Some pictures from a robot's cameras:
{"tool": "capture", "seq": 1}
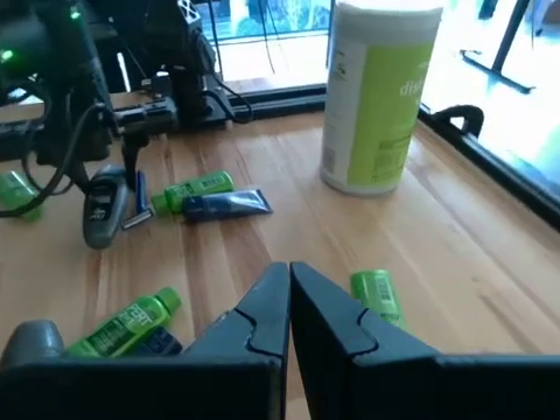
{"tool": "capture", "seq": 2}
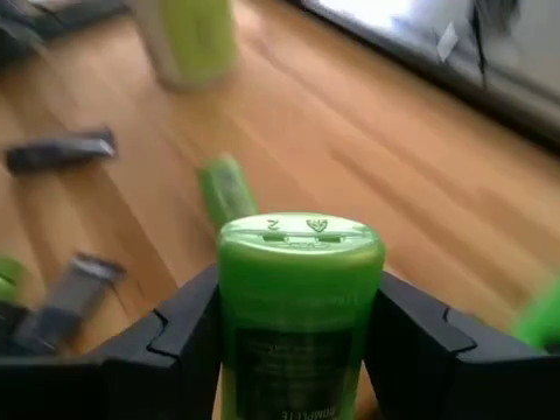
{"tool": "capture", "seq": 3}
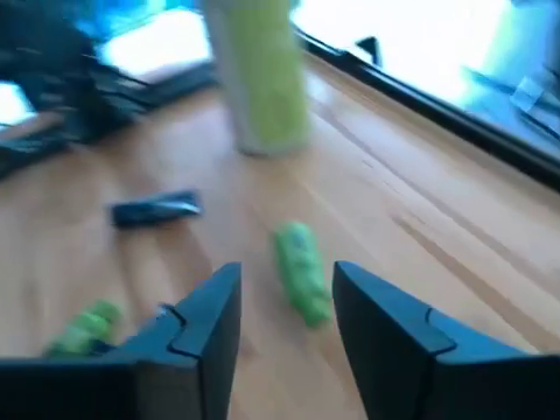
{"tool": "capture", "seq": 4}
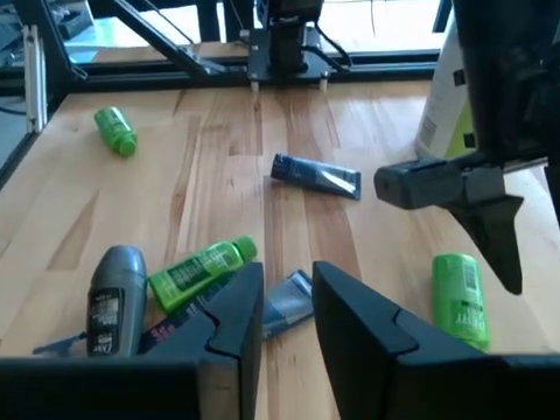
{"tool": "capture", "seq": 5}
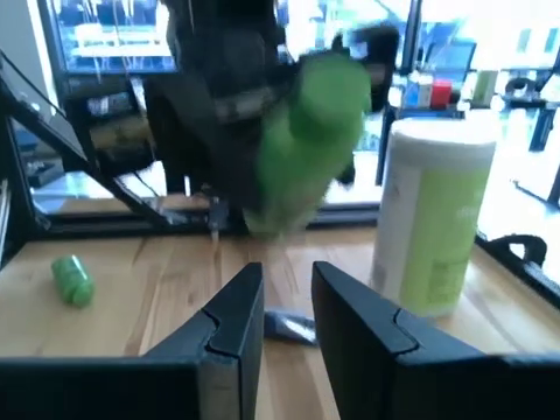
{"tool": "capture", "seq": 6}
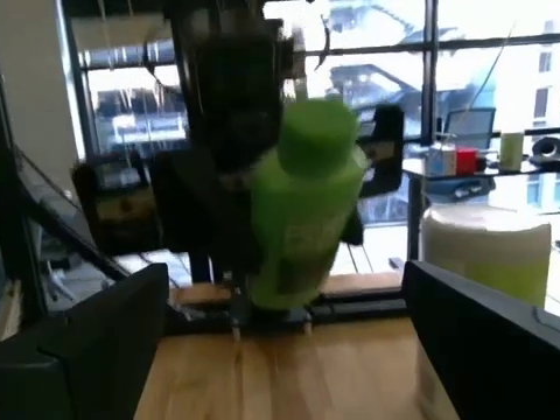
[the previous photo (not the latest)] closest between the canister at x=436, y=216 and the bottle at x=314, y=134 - The bottle
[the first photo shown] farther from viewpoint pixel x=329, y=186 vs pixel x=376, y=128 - Pixel x=329, y=186
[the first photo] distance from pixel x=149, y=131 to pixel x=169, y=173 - 130mm
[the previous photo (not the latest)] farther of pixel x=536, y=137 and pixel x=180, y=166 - Pixel x=536, y=137
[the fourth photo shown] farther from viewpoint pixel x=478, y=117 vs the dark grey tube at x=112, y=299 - The dark grey tube at x=112, y=299
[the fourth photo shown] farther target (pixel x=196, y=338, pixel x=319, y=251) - Pixel x=319, y=251
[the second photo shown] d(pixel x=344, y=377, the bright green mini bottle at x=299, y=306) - 22mm
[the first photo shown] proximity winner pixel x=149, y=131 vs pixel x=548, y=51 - Pixel x=149, y=131
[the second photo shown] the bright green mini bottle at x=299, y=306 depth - 75mm
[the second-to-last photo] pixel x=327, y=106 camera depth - 111mm
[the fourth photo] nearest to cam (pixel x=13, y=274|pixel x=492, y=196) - Pixel x=492, y=196
